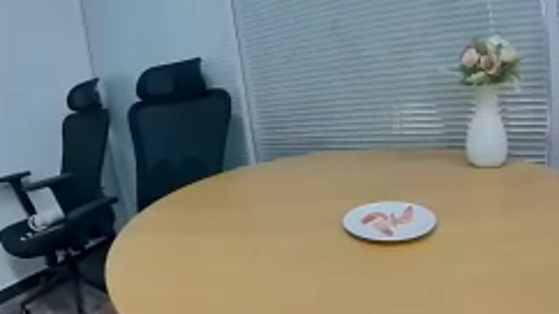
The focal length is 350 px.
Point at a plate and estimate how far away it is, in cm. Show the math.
Pixel: (393, 222)
Edge pixels: (343, 222), (435, 222)
Size in the image = 435 - 343 = 92 px
Real size ~ 14.9 cm
Depth = focal length * real size / size in the image = 350 * 14.9 / 92 = 56.7 cm
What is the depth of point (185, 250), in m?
0.568
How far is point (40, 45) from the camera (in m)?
1.838
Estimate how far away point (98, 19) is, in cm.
181.0
